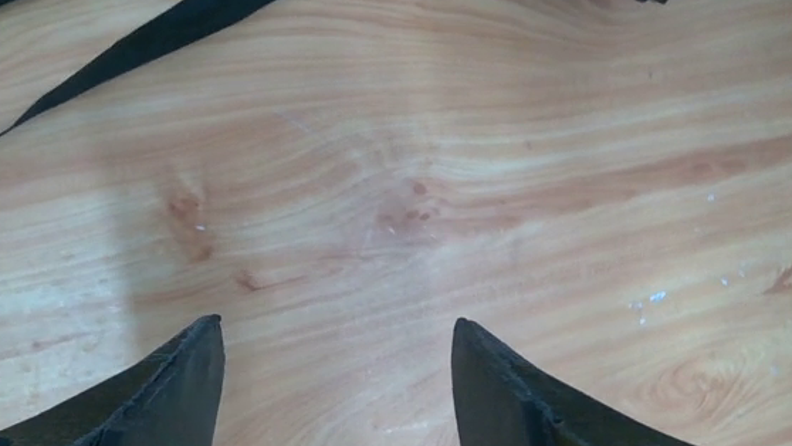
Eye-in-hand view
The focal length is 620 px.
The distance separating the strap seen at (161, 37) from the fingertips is 136 mm.
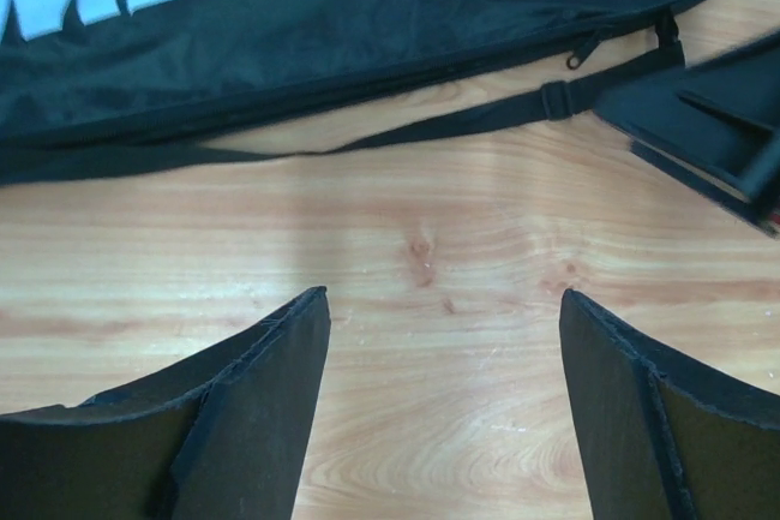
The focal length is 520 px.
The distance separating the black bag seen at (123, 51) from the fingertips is 218 mm.
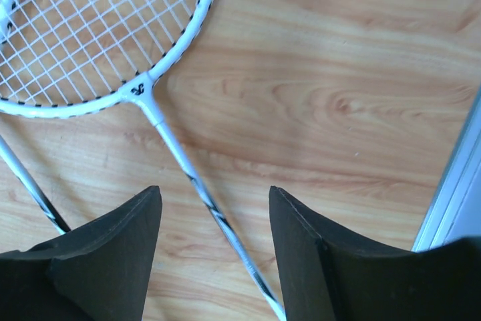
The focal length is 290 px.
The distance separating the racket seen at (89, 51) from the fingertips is 118 mm.
